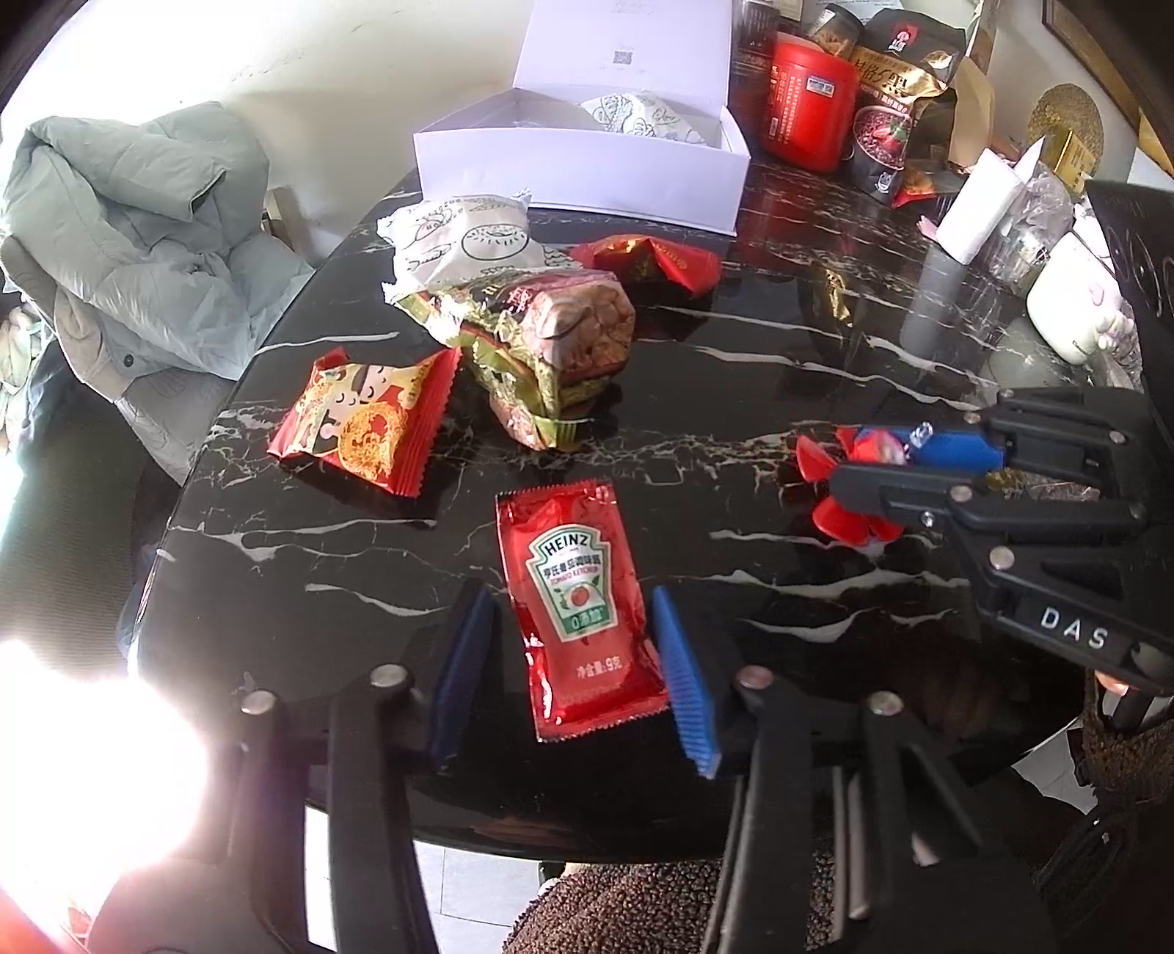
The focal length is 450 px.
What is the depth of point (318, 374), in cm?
14.2
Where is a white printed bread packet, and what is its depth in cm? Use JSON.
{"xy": [637, 114], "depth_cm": 29.7}
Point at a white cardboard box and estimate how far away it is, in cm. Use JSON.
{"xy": [532, 140], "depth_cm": 22.7}
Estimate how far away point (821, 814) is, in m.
0.087
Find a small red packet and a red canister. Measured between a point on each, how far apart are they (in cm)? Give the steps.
Small red packet: pixel (593, 664), depth ≈ 11.0 cm
Red canister: pixel (797, 133), depth ≈ 34.8 cm
Gap across the image ≈ 48.6 cm
Depth gap = 34.8 − 11.0 = 23.8 cm
Distance = √(gap across the image² + depth gap²) = √(48.6² + 23.8²) = 54.1 cm
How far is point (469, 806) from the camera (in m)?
0.096
